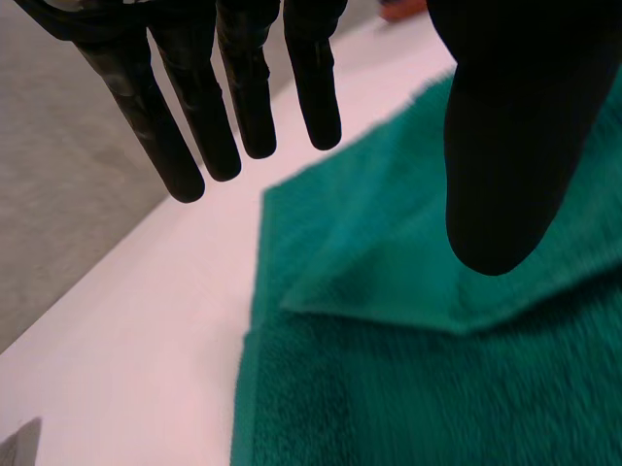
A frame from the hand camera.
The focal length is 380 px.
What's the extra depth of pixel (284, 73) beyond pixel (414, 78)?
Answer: Around 0.401 meters.
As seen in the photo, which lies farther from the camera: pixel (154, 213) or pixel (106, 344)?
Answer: Pixel (154, 213).
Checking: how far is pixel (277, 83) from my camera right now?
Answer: Around 0.813 meters.
